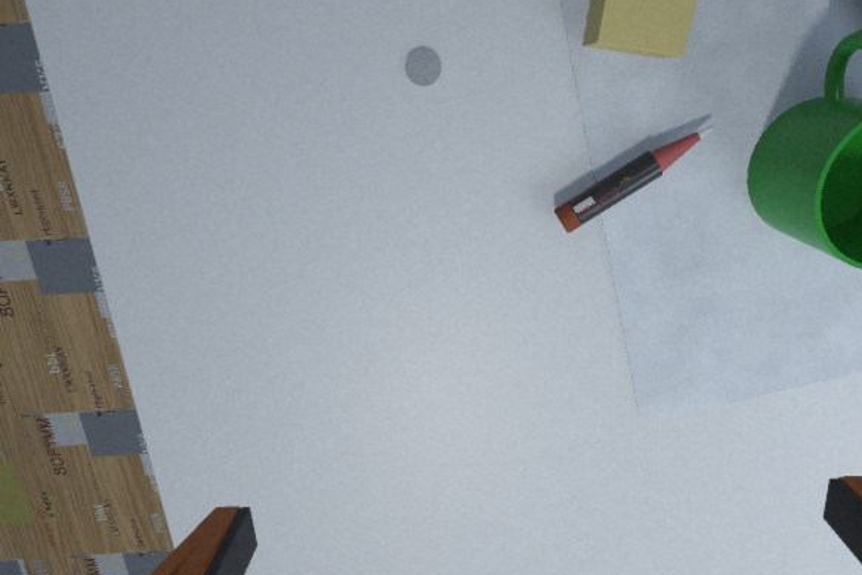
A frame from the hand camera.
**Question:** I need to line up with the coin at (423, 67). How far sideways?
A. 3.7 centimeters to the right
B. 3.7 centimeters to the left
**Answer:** B

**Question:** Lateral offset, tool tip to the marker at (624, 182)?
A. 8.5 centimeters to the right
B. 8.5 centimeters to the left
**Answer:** A

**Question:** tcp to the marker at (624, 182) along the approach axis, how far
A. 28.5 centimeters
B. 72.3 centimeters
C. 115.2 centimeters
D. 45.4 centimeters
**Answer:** A

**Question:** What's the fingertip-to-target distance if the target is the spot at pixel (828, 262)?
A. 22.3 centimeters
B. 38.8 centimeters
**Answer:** B

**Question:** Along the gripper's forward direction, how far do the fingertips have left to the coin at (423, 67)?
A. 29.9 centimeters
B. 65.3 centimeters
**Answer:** A

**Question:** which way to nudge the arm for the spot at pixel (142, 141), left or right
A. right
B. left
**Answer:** B

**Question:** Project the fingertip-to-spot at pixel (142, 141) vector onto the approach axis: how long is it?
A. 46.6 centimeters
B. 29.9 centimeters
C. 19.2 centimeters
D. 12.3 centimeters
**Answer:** B

